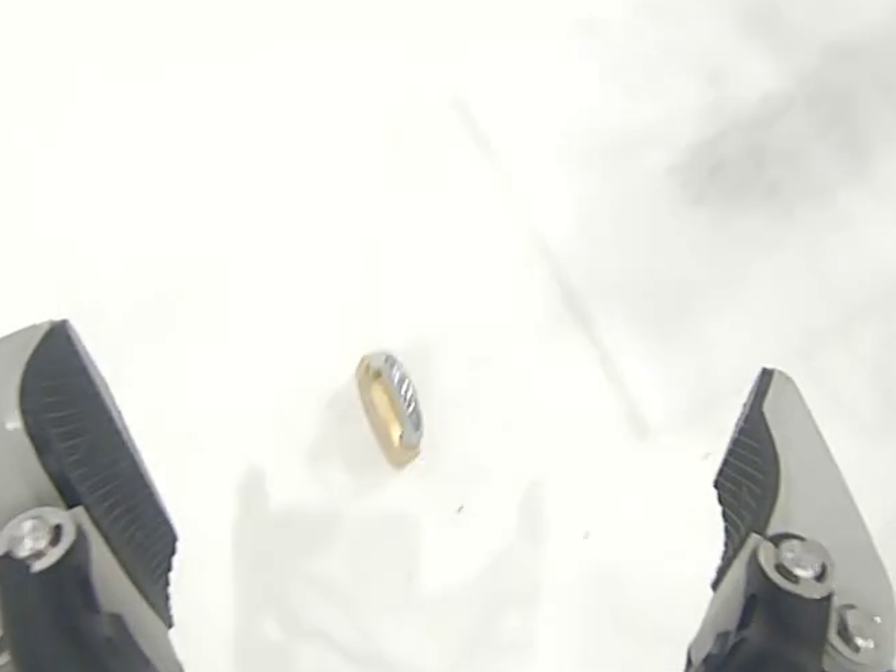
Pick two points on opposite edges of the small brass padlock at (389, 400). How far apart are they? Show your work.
Actual size ≈ 4.9 cm
Edges: (372, 353), (412, 461)
Apparent size = √((412 - 372)² + (461 - 353)²) = 115 px
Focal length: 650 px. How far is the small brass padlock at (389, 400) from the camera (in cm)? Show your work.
Depth = focal length · actual size / apparent size = 650 · 4.9 / 115 = 27.7 cm
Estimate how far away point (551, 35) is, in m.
0.361
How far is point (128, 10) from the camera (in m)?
0.318
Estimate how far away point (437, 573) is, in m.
0.277
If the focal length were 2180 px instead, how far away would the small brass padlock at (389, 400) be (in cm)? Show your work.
Depth = focal length · actual size / apparent size = 2180 · 4.9 / 115 = 92.9 cm
